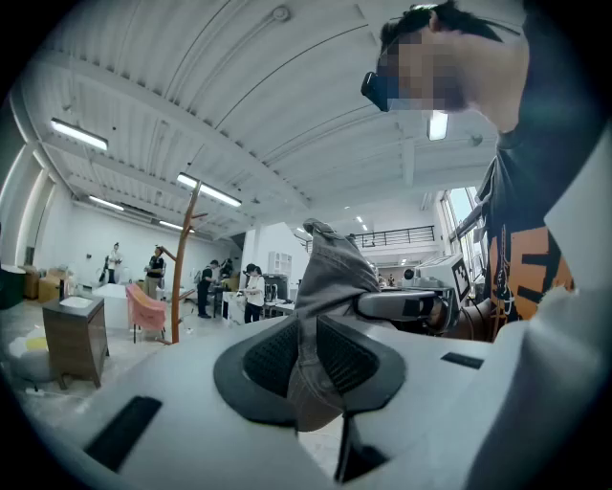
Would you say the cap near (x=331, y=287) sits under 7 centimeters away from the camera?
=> No.
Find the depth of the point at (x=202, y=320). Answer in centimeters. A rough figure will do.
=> 261 centimeters.
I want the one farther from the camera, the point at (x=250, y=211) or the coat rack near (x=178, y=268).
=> The point at (x=250, y=211).
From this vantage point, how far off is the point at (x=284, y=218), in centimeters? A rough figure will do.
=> 393 centimeters.
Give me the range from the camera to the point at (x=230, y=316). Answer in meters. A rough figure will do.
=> 2.82 meters.
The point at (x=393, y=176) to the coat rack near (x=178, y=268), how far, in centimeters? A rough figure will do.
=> 346 centimeters.
